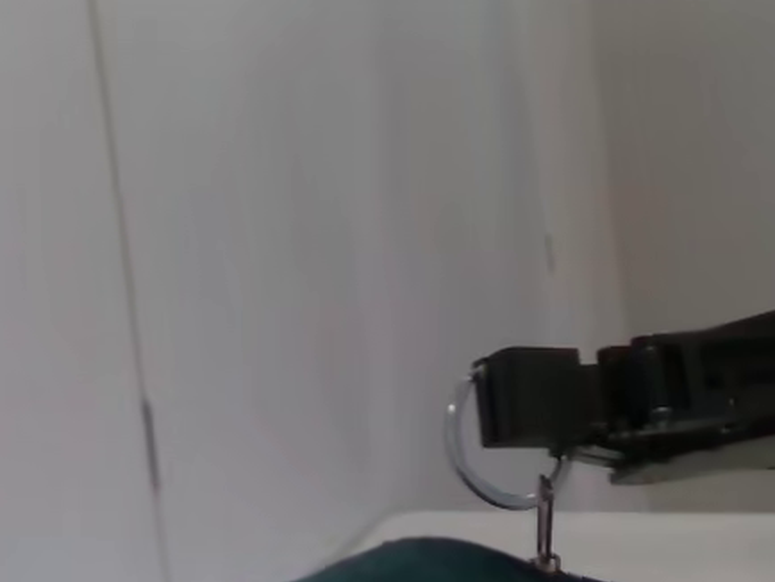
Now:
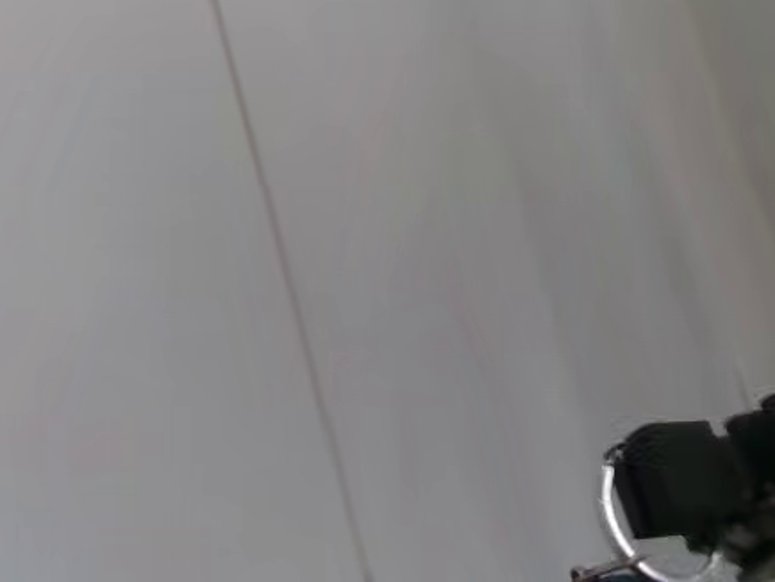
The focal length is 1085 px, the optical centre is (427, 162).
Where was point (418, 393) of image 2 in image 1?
[223, 195]
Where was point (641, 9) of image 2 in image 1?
out of view
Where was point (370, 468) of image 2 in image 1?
[155, 269]
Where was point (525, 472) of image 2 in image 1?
[324, 295]
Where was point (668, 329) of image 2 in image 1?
[489, 172]
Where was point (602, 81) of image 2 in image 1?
out of view
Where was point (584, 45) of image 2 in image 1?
out of view
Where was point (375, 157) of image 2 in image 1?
out of view
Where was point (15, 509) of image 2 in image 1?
out of view
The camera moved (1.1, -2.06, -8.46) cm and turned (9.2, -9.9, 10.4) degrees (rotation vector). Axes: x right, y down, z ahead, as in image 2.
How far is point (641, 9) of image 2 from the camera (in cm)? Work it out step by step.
In image 1: out of view, so can't triangulate
Depth ≈ 136.2 cm
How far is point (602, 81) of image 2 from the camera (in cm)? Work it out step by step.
In image 1: out of view, so can't triangulate
Depth ≈ 115.4 cm
